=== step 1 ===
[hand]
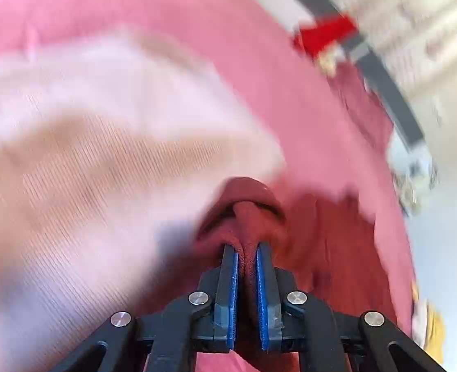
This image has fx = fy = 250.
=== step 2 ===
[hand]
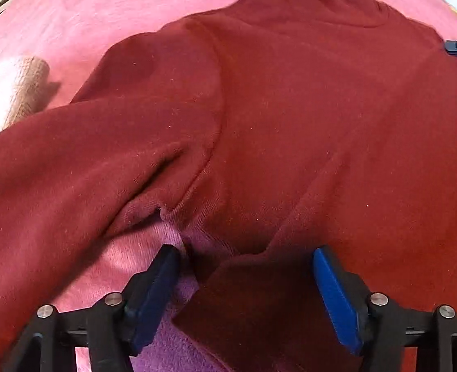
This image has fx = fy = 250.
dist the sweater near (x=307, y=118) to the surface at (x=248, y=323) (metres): 0.12
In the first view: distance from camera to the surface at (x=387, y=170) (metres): 1.48
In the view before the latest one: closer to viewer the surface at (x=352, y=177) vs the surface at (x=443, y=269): surface at (x=352, y=177)
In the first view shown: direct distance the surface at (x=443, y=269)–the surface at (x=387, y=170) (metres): 0.91
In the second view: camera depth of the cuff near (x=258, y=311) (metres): 0.11
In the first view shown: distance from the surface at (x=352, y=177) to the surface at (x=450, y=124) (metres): 1.72
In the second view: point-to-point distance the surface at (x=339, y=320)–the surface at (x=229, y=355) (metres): 0.05
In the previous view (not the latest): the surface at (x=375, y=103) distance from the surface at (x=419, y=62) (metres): 0.53
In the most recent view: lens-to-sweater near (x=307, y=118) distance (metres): 0.15
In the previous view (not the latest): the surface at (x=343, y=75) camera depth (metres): 1.45
